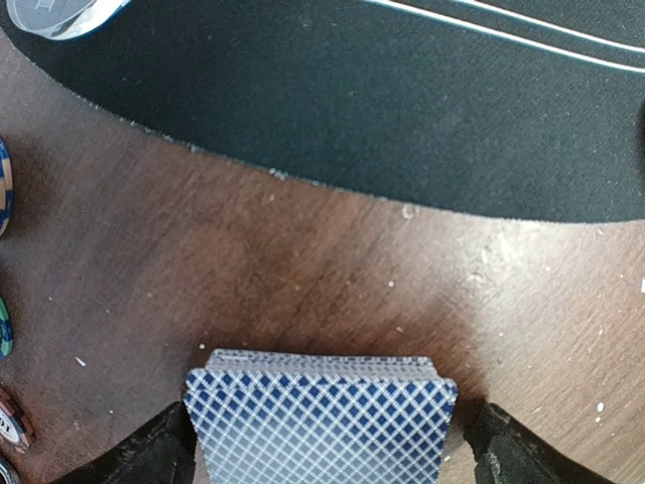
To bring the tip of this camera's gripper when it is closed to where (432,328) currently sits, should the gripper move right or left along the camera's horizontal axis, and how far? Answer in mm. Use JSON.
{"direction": "right", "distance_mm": 25}

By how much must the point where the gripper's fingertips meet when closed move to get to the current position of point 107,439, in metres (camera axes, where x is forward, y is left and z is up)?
(0.008, 0.091, -0.021)

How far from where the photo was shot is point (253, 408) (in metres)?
0.074

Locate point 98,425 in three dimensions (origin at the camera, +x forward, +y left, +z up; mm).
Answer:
(99, 91, -67)

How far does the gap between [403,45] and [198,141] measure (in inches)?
2.03

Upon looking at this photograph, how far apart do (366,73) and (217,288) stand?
0.207ft

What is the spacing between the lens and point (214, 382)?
73 millimetres

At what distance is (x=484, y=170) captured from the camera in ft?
0.237

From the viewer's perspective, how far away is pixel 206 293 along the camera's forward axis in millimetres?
84

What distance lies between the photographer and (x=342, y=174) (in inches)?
2.88

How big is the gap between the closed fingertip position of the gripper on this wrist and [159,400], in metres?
0.057

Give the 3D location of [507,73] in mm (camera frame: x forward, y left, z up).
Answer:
(66, -42, 43)

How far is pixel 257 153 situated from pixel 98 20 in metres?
0.061

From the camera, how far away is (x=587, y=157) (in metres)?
0.070

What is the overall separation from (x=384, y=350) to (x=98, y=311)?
3.37 inches

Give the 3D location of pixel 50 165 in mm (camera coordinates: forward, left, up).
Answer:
(75, 83, 26)

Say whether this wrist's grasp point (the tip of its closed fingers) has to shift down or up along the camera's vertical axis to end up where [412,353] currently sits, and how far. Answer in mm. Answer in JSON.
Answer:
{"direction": "up", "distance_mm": 26}

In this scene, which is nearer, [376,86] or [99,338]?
[376,86]

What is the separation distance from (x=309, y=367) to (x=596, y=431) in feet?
0.411

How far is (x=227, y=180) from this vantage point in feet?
0.250

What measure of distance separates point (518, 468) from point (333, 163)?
8.7 cm

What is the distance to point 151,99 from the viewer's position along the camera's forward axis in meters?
0.069

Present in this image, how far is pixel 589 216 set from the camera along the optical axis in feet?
0.242

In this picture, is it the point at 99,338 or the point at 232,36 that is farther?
the point at 99,338
